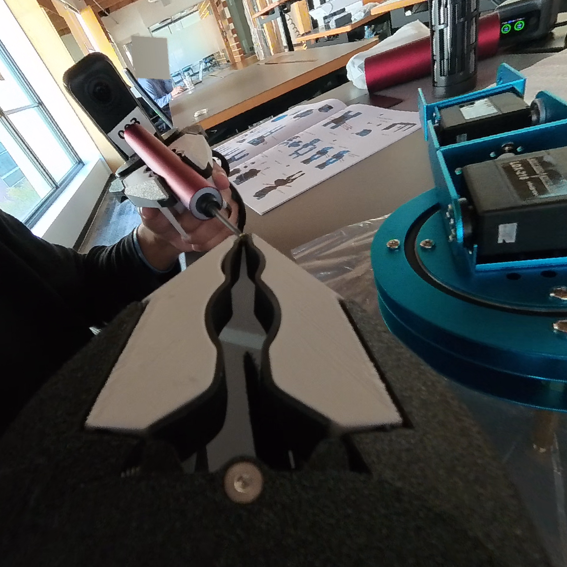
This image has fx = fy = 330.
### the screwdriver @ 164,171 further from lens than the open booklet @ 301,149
Nope.

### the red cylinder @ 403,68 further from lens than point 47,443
Yep.

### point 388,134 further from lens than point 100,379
Yep.

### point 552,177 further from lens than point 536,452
Nope.

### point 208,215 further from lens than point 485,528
Yep.

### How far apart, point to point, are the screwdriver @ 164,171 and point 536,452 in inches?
9.0

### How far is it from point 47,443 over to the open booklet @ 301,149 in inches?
20.8

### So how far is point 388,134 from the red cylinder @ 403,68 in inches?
9.1

